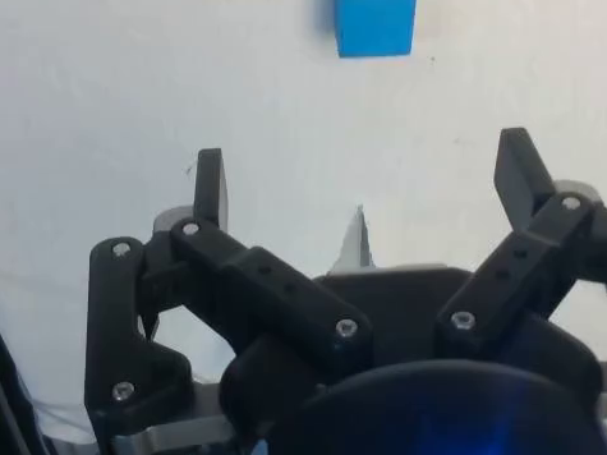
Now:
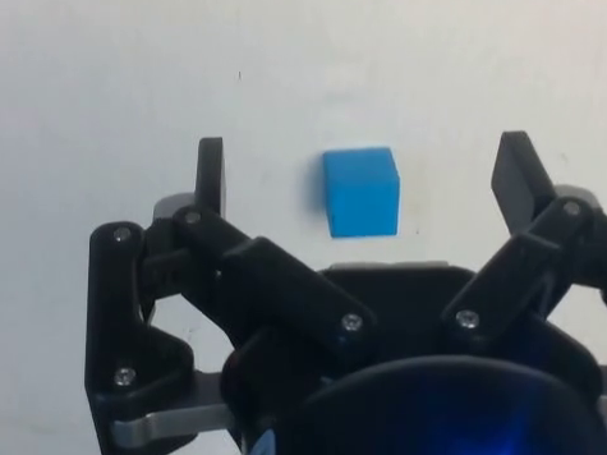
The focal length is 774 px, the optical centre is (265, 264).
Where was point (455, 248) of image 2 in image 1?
[472, 79]
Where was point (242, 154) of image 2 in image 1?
out of view
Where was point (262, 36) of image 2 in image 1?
out of view
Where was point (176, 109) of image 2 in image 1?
out of view
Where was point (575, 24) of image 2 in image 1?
out of view
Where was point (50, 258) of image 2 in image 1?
[39, 84]
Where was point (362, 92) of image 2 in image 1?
out of view
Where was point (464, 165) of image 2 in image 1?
out of view
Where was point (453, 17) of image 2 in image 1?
out of view
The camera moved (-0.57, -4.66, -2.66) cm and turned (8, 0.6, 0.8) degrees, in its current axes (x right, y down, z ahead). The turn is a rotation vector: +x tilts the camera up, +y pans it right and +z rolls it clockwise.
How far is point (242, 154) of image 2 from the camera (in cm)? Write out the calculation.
In image 1: out of view, so can't triangulate
Depth by eye ~ 58.7 cm
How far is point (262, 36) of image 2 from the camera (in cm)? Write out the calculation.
In image 1: out of view, so can't triangulate
Depth by eye ~ 53.1 cm
